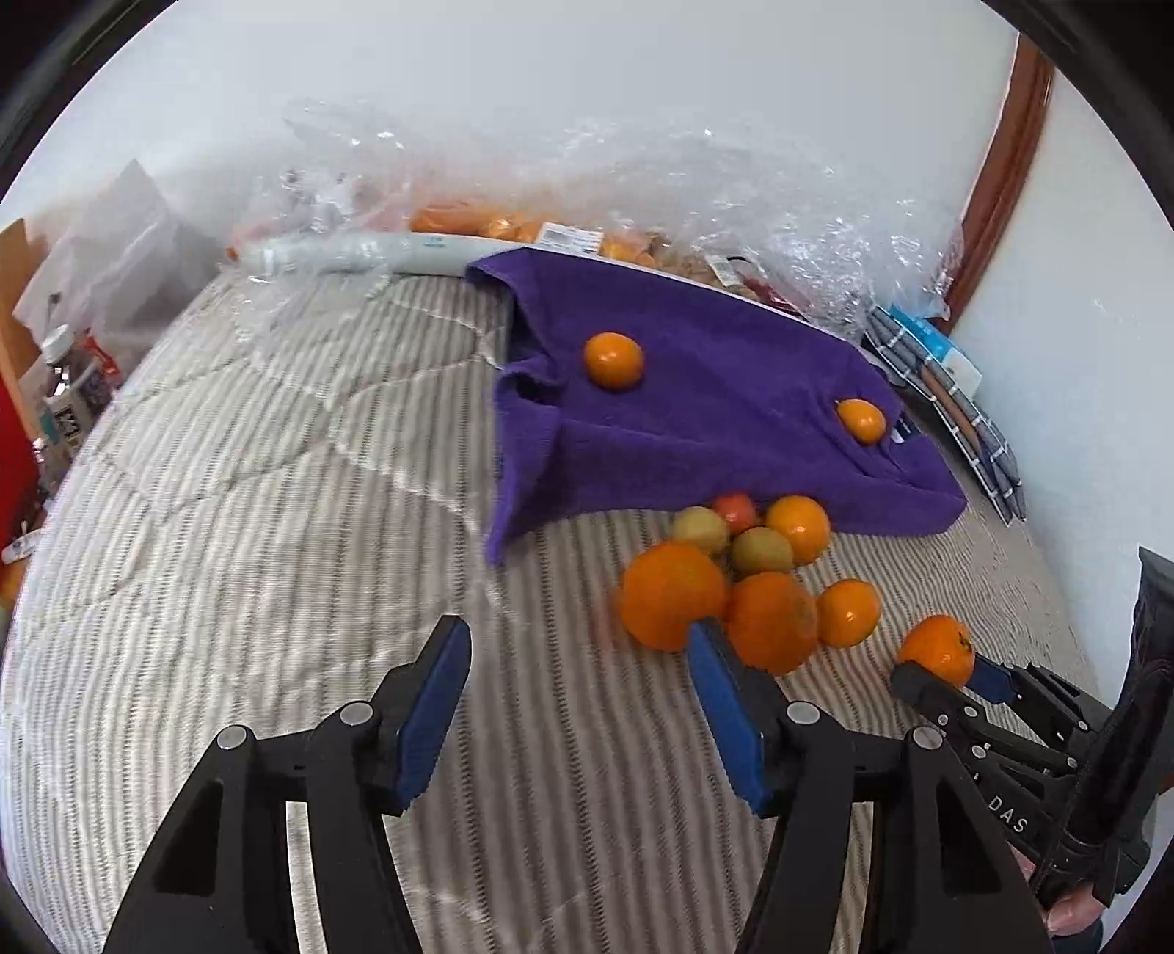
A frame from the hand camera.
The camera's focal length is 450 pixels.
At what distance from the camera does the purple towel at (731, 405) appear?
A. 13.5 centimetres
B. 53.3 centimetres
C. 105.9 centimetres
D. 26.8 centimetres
D
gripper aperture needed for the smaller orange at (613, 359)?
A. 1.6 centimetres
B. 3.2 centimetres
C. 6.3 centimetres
B
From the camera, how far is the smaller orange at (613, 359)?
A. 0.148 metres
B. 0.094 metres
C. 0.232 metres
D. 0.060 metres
C
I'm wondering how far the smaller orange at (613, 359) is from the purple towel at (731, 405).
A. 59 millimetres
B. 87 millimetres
B
